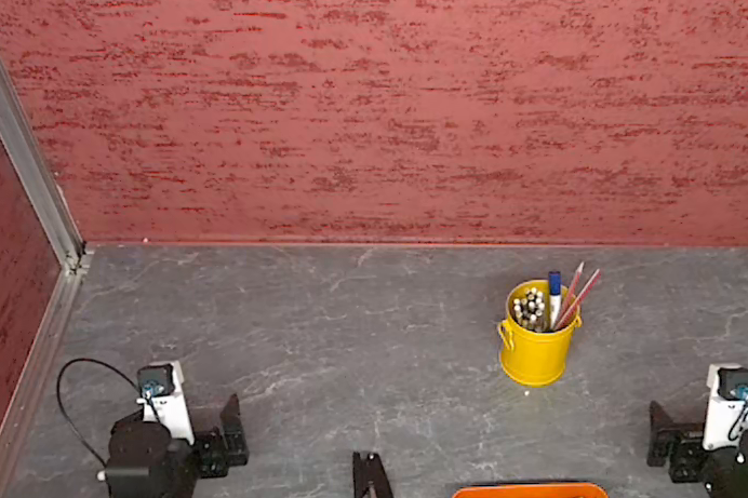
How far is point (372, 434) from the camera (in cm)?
102.4
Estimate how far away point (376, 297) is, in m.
1.178
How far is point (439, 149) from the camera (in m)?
1.124
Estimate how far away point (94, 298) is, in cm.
117.7
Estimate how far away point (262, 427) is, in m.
1.032
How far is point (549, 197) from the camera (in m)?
1.195
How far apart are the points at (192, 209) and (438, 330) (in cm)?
42.8
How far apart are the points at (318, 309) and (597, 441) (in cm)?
43.9
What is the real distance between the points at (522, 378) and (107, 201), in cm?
68.6
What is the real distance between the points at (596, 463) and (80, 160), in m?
0.852
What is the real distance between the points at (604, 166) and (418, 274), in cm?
31.8
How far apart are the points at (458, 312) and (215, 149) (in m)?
0.424
